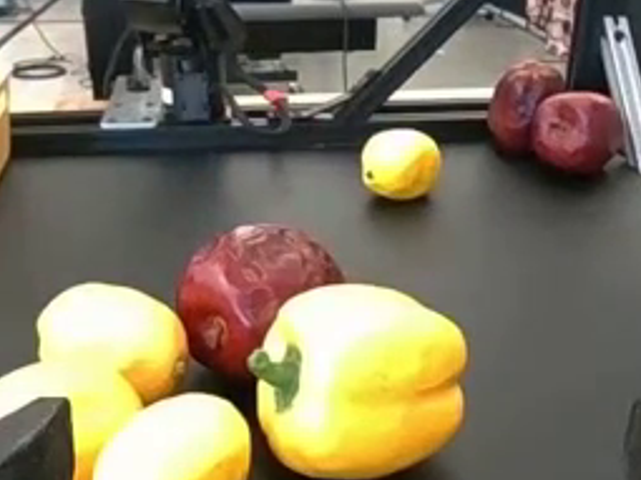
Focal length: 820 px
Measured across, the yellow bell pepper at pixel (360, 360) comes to 78 millimeters.
